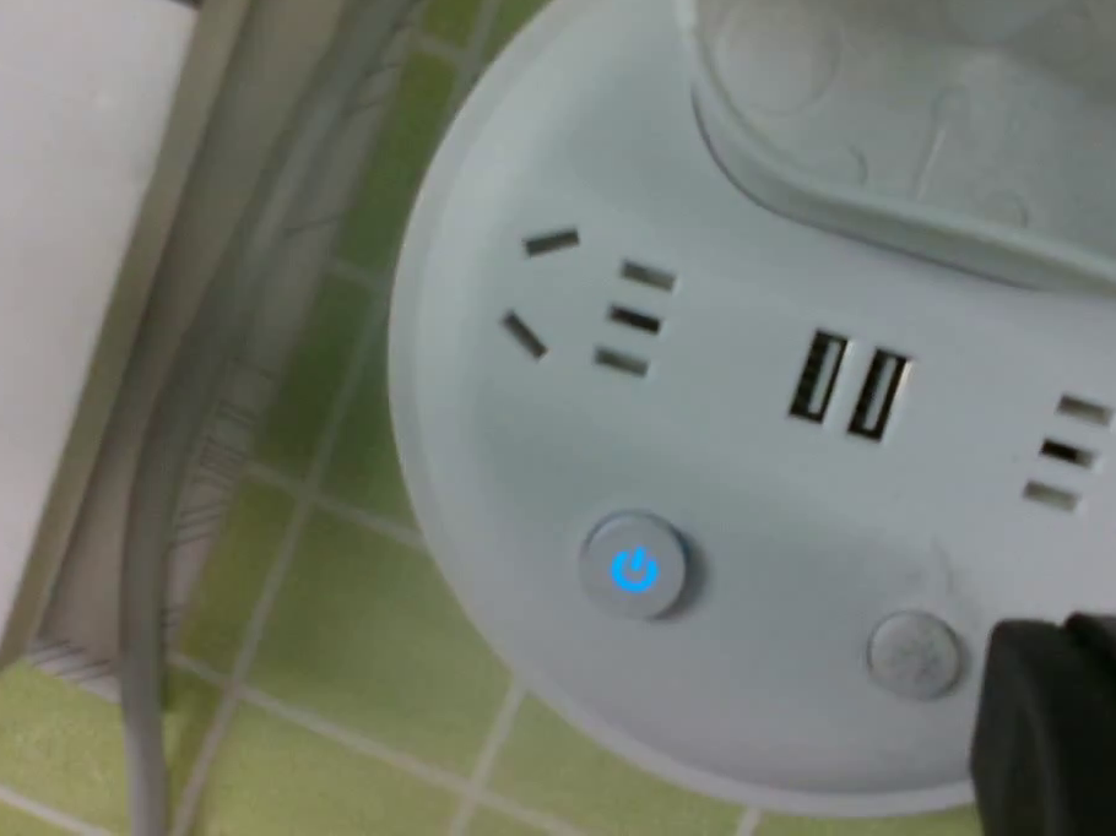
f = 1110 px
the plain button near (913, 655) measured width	14 mm.
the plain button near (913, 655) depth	160 mm.
